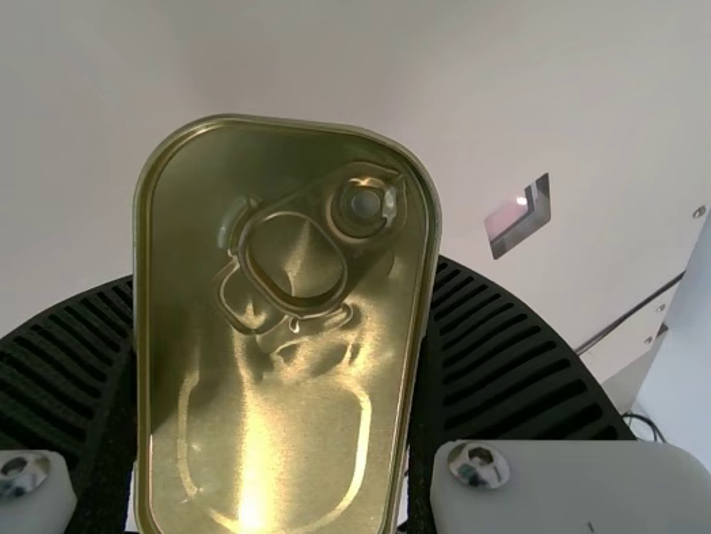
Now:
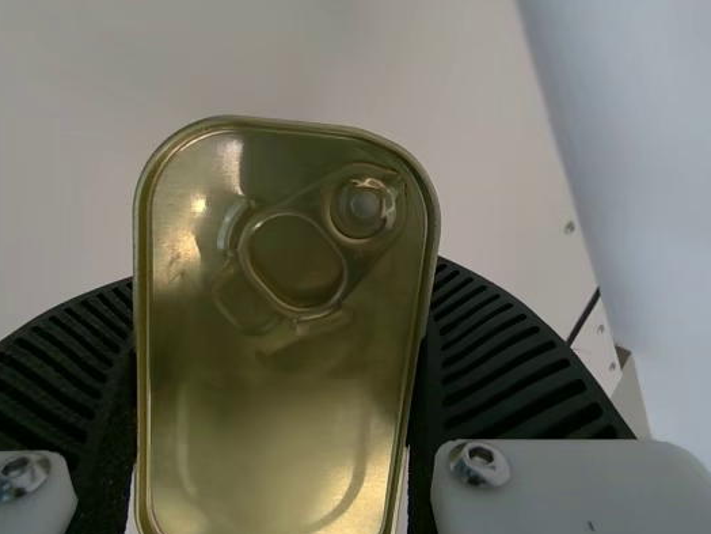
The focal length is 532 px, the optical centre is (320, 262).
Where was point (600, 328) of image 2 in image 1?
[661, 307]
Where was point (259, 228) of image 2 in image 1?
moved
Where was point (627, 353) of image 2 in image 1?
[664, 330]
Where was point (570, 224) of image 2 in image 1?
[701, 209]
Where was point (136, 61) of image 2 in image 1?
out of view
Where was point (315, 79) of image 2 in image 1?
out of view
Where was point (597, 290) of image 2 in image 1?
[682, 273]
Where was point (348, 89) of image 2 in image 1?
[591, 11]
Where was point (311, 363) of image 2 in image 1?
moved
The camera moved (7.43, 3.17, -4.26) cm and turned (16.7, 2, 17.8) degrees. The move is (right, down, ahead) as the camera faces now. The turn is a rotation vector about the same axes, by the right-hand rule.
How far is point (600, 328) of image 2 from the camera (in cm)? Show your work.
Same point in image 1: (661, 307)
Lens distortion: small
With the camera's turn undone = (661, 307) rotated by (-16.7, -2, -17.8) degrees = (670, 357)
Disparity in x = 670 - 600 = 70 px
Pixels from centre = 670 - 320 = 350 px
Depth = (focal length * move right - pixels from centre * move ahead) / disparity = (532 * 7.43 - 350 * (-4.26)) / 70 = (3952.76 - (-1491)) / 70 = 5443.76 / 70 = 77.8 cm
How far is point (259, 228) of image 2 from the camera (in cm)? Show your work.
Same point in image 1: it moved, so can't triangulate
Depth: about 9.7 cm
